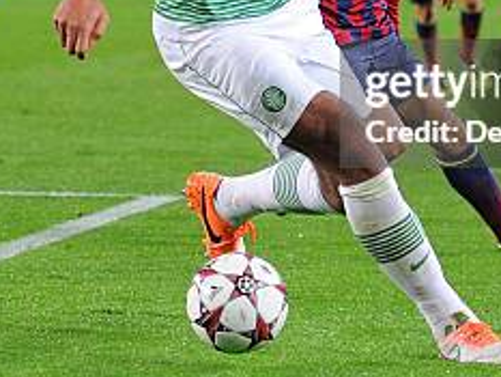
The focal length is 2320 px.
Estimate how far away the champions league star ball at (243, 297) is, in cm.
664.1
